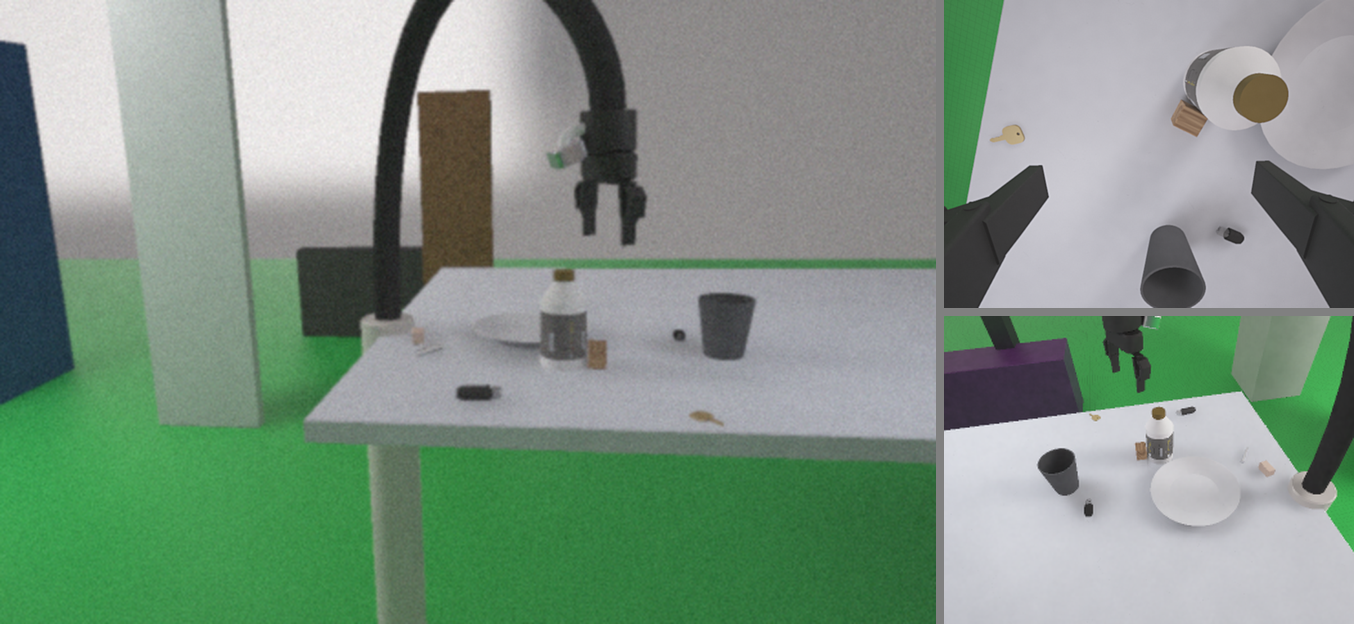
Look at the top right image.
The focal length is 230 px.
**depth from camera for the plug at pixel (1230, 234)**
337 mm

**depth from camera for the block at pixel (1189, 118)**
251 mm

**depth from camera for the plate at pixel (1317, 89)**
269 mm

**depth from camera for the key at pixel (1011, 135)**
292 mm

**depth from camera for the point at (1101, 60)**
261 mm

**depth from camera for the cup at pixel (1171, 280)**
328 mm

